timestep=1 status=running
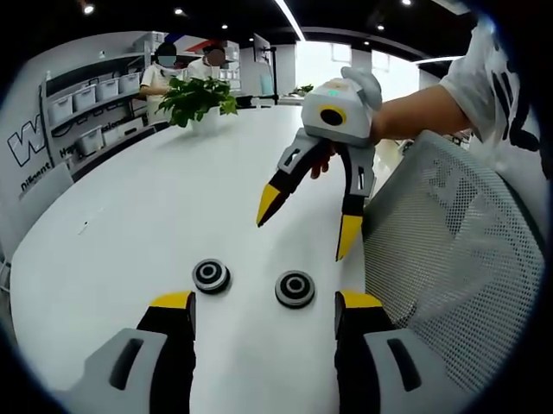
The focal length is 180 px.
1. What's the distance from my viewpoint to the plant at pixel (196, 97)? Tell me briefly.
60.8 centimetres or so.
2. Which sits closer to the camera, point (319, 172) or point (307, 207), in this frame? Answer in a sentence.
It's point (319, 172).
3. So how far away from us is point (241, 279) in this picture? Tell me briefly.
Depth: 20.5 centimetres.
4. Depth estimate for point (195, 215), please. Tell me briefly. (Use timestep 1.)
About 30.3 centimetres from the camera.
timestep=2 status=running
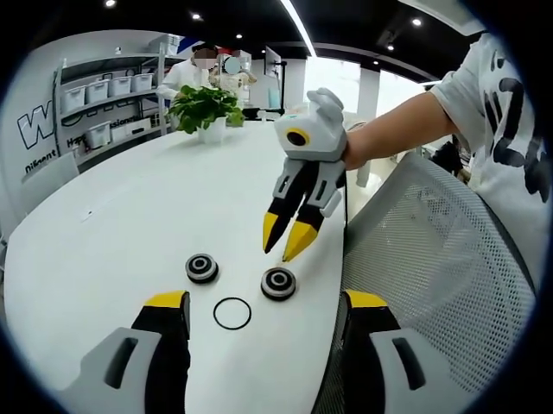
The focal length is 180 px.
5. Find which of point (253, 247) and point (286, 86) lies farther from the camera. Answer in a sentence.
I think point (286, 86).
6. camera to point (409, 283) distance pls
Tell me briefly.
16.1 centimetres, roughly.
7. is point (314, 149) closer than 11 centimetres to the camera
No.
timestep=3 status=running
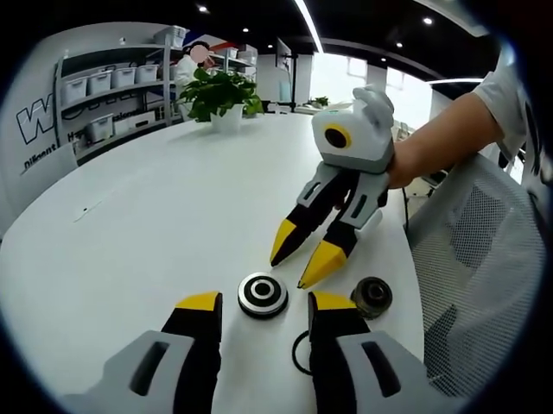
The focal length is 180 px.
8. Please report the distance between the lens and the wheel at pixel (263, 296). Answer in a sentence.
The depth is 13.9 centimetres.
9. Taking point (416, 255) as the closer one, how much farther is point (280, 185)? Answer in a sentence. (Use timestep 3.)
Depth difference is 12.3 centimetres.
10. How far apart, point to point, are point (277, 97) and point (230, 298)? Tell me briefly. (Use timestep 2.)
Roughly 218.8 centimetres.
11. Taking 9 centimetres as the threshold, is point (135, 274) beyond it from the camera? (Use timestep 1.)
Yes.
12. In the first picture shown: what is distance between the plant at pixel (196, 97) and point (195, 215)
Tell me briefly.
Approximately 59.7 centimetres.
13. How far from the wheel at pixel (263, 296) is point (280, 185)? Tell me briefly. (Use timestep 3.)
Roughly 23.4 centimetres in a straight line.
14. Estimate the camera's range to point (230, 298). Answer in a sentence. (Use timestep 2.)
It's 20.1 centimetres away.
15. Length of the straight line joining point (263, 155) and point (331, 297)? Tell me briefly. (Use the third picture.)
About 43.5 centimetres, straight-line.
